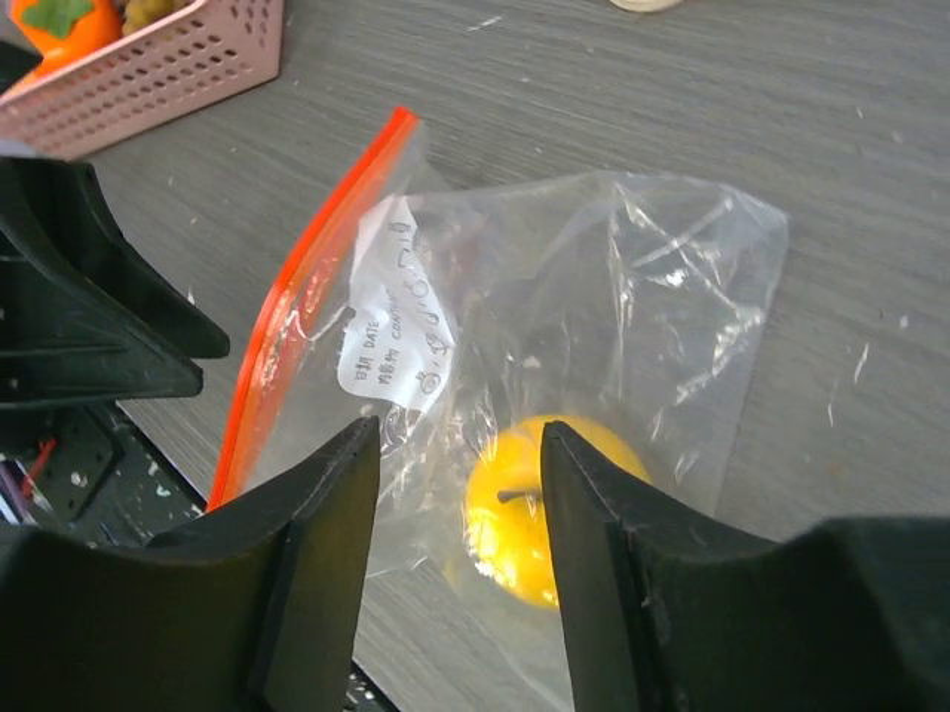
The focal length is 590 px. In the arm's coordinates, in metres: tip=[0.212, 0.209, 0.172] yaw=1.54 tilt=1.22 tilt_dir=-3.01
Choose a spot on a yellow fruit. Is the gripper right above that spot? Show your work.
Yellow fruit: at (506, 522)
Going straight down, the gripper lands at: (593, 490)
Gap right in the picture ≈ -0.023 m
Gap up in the picture ≈ -0.018 m
Picture right, in the arm's axes = (cos(yaw), sin(yaw)) = (cos(1.54), sin(1.54)) = (0.031, 1.000)
Picture up, in the arm's axes = (-sin(yaw), cos(yaw)) = (-1.000, 0.031)
Move = gap right · picture right + gap up · picture up = -0.023 · (0.031, 1.000) + (-0.018) · (-1.000, 0.031) = (0.017, -0.024) m
Goal = tip + move = (0.212, 0.209) + (0.017, -0.024) = (0.229, 0.185) m
Distance to move = √(0.017² + (-0.024)²) = 0.029 m
Lined up (within 0.02 m)? 0.029 ≥ 0.02, so no
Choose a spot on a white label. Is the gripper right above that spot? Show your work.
White label: at (397, 352)
Going straight down, the gripper lands at: (593, 490)
Gap right in the picture ≈ -0.061 m
Gap up in the picture ≈ 0.052 m
Picture right, in the arm's axes = (cos(yaw), sin(yaw)) = (cos(1.54), sin(1.54)) = (0.031, 1.000)
Picture up, in the arm's axes = (-sin(yaw), cos(yaw)) = (-1.000, 0.031)
Move = gap right · picture right + gap up · picture up = -0.061 · (0.031, 1.000) + 0.052 · (-1.000, 0.031) = (-0.054, -0.059) m
Goal = tip + move = (0.212, 0.209) + (-0.054, -0.059) = (0.158, 0.150) m
Distance to move = √((-0.054)² + (-0.059)²) = 0.080 m
Lined up (within 0.02 m)? 0.080 ≥ 0.02, so no
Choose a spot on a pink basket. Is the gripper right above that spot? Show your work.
Pink basket: at (213, 51)
Going straight down, the gripper lands at: (593, 490)
Gap right in the picture ≈ -0.247 m
Gap up in the picture ≈ 0.325 m
Picture right, in the arm's axes = (cos(yaw), sin(yaw)) = (cos(1.54), sin(1.54)) = (0.031, 1.000)
Picture up, in the arm's axes = (-sin(yaw), cos(yaw)) = (-1.000, 0.031)
Move = gap right · picture right + gap up · picture up = -0.247 · (0.031, 1.000) + 0.325 · (-1.000, 0.031) = (-0.333, -0.237) m
Goal = tip + move = (0.212, 0.209) + (-0.333, -0.237) = (-0.121, -0.028) m
Distance to move = √((-0.333)² + (-0.237)²) = 0.409 m
Lined up (within 0.02 m)? 0.409 ≥ 0.02, so no
